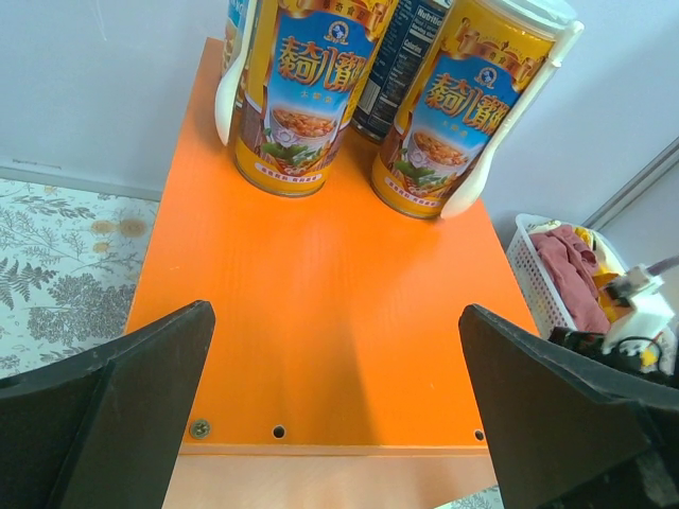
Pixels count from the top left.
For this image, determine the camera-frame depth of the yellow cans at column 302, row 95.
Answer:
0.211 m
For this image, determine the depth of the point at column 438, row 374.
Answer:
0.218 m
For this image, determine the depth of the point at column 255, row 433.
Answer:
0.169 m
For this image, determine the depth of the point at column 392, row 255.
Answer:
0.263 m
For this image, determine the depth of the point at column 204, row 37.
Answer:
0.515 m
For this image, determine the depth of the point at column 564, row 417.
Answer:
0.076 m
